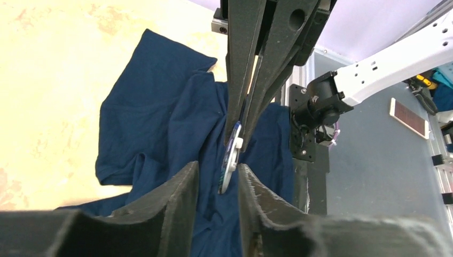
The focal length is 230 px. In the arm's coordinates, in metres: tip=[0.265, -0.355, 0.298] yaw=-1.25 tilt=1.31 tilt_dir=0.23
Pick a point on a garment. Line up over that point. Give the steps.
Garment: at (164, 105)
Going straight down, the gripper lands at: (218, 167)
Error right in the image ≈ -0.039 m
Error up in the image ≈ 0.200 m
Image right, in the arm's axes = (cos(yaw), sin(yaw)) = (cos(-1.25), sin(-1.25)) = (0.315, -0.949)
Image up, in the arm's axes = (-sin(yaw), cos(yaw)) = (0.949, 0.315)
Move = error right · image right + error up · image up = -0.039 · (0.315, -0.949) + 0.200 · (0.949, 0.315) = (0.178, 0.100) m
New position = tip + move = (0.265, -0.355) + (0.178, 0.100) = (0.443, -0.255) m
Distance to move = √(0.178² + 0.100²) = 0.204 m
Lined up already (within 0.02 m)? 0.204 ≥ 0.02, so no
